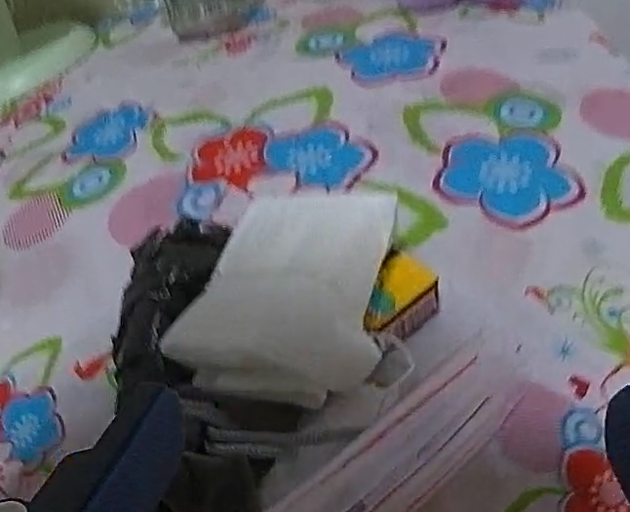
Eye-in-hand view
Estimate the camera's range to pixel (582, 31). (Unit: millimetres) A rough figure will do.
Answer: Approximately 430mm.
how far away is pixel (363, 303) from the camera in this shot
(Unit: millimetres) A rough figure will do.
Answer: Approximately 207mm.
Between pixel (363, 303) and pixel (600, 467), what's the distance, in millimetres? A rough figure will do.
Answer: Approximately 103mm.
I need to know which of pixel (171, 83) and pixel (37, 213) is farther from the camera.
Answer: Pixel (171, 83).
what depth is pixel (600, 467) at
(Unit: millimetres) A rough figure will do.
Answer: Approximately 185mm.
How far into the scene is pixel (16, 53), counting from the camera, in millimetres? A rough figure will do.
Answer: Approximately 562mm.
